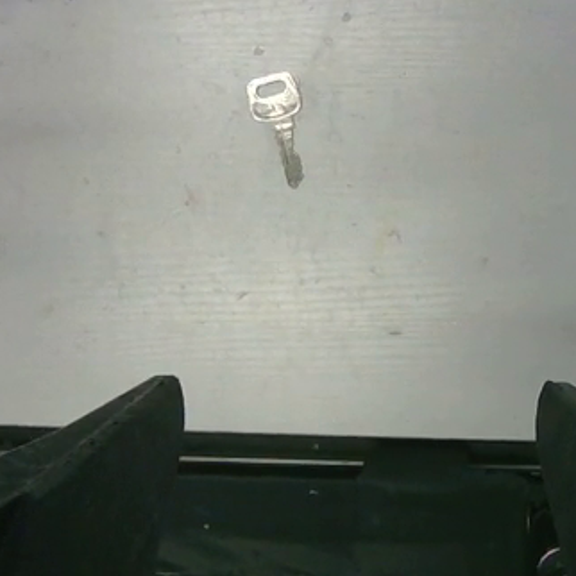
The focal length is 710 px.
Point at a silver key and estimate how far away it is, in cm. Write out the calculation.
Position in the image: (274, 93)
Edge pixels: (268, 75), (296, 186)
Apparent size = sqrt((296 - 268)^2 + (186 - 75)^2) = 114 px
Physical size ≈ 5.3 cm
Depth = focal length * physical size / apparent size = 710 * 5.3 / 114 = 33.0 cm
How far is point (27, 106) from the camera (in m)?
0.343
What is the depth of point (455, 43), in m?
0.317
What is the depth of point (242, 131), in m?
0.336
